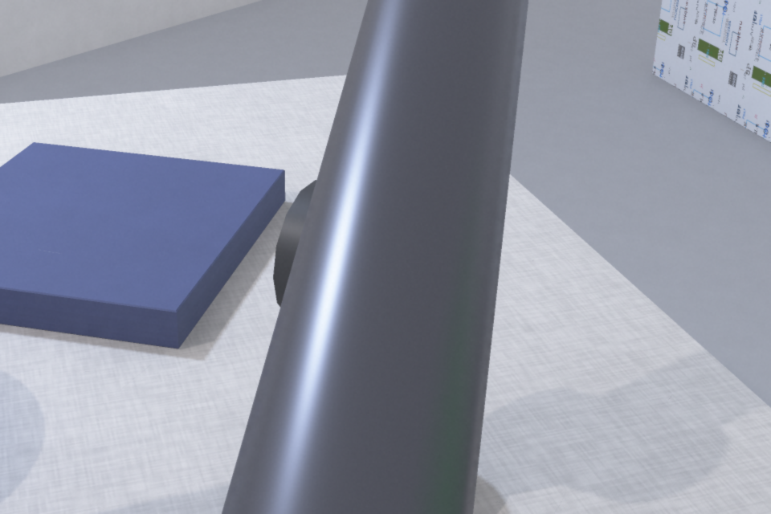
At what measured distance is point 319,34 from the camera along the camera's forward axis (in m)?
3.836

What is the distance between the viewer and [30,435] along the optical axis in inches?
23.81

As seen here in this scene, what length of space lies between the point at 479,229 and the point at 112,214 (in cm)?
55.7

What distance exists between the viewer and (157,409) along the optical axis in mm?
629

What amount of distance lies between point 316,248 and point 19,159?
66.4cm

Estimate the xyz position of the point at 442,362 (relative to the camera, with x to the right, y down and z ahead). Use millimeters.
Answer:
(12, 21, 235)

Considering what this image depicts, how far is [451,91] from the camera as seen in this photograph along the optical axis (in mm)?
293

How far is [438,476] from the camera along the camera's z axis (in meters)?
0.219

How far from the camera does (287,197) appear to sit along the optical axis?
2.897ft

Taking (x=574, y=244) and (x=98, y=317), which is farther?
(x=574, y=244)

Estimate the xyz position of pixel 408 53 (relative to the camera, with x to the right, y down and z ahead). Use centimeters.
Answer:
(0.6, -5.3, 30.2)

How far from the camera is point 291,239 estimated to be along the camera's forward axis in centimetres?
49.7

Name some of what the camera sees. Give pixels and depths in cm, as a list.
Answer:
- box (124, 239): 75.2 cm

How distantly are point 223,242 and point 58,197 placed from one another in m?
0.138

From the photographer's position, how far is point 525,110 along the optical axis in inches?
127.08

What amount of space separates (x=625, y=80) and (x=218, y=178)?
2812 mm

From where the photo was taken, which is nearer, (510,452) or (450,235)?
(450,235)

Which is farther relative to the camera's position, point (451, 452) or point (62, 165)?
point (62, 165)
